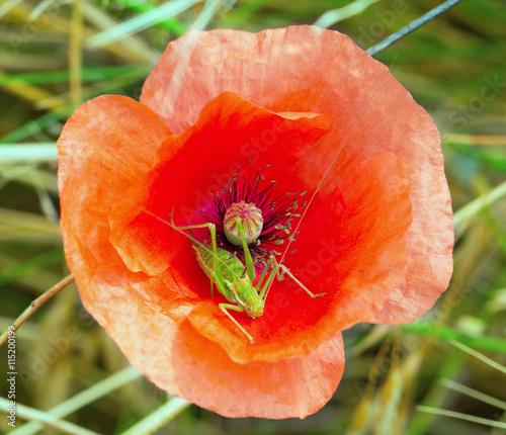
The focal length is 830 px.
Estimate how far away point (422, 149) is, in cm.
15.0
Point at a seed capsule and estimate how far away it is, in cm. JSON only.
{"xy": [246, 223], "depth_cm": 15.8}
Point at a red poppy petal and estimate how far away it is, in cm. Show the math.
Pixel: (131, 296)
Opposite edges: (61, 139), (273, 418)
Size in pixels = sqrt((273 - 61)**2 + (418 - 139)**2) = 350 px
Physical size ~ 5.9 cm
Distance from the camera = focal length * physical size / size in pixels = 830 * 5.9 / 350 = 14.0 cm
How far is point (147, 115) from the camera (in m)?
0.145
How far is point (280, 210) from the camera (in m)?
0.166
